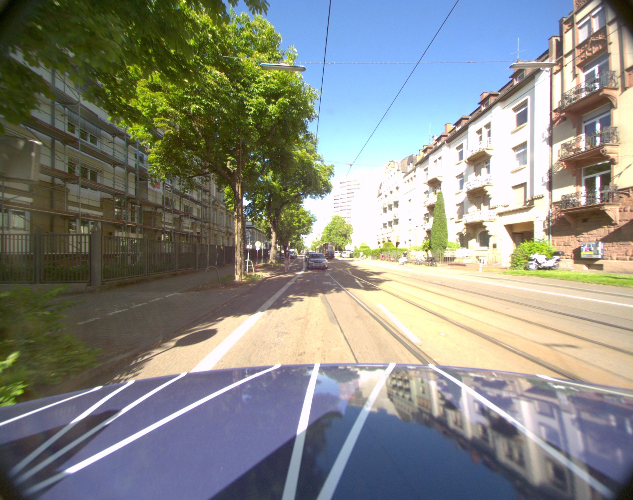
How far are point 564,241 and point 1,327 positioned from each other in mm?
25346

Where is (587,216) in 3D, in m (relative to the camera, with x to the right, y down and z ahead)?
(17.88, -2.36, 14.71)

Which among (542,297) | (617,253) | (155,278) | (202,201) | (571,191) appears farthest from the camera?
(202,201)

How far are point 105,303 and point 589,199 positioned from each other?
29475mm

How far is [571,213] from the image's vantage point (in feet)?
49.4

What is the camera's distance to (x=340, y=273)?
16.1 metres

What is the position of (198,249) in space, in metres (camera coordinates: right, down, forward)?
(-8.37, -0.17, 15.61)

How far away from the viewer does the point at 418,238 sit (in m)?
36.1

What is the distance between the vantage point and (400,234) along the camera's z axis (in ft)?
137

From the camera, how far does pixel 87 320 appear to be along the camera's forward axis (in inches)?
205

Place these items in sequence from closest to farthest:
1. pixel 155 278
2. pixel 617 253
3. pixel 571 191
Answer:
pixel 155 278 → pixel 617 253 → pixel 571 191

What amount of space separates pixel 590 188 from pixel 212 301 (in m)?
26.7

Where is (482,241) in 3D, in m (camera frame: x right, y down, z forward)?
(17.62, -1.19, 23.75)

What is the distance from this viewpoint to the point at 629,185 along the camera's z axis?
1279 centimetres

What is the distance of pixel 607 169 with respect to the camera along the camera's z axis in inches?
636

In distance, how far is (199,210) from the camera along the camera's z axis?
2847 centimetres

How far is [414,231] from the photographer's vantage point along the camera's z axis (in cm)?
3764

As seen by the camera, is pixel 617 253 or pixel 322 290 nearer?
pixel 322 290

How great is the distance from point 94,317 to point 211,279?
6.91 meters

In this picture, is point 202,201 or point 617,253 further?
point 202,201

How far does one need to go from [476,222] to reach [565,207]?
22.3 feet

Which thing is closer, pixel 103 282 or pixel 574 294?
pixel 103 282

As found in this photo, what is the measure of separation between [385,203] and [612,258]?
37.0 m
